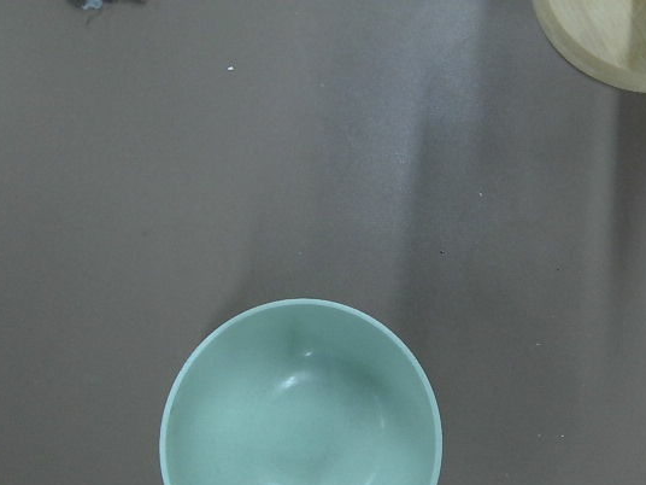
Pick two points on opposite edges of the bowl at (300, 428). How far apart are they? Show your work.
True size ≈ 13.4 cm
Edge pixels: (160, 439), (441, 439)
Apparent size = 441 - 160 = 281 px
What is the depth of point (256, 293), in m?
0.34
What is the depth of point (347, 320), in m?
0.28
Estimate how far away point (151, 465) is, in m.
0.32
